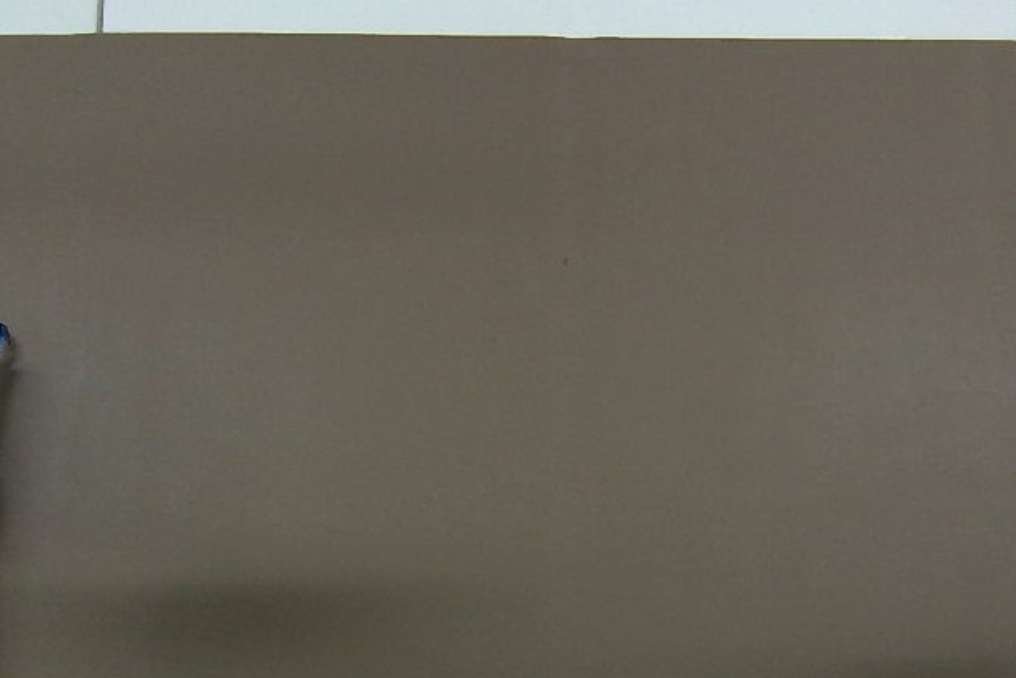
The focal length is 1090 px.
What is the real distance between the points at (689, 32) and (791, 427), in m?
0.34
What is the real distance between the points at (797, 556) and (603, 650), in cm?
16.8
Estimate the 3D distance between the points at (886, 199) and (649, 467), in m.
0.29
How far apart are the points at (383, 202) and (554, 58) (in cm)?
18.4
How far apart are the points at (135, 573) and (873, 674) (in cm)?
57.8
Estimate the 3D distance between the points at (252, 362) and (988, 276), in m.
0.60
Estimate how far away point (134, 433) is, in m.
0.86
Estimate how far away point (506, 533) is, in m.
0.85
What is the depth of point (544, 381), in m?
0.87
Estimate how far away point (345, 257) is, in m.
0.88
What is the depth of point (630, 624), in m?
0.85
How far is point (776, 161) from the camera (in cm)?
88.5
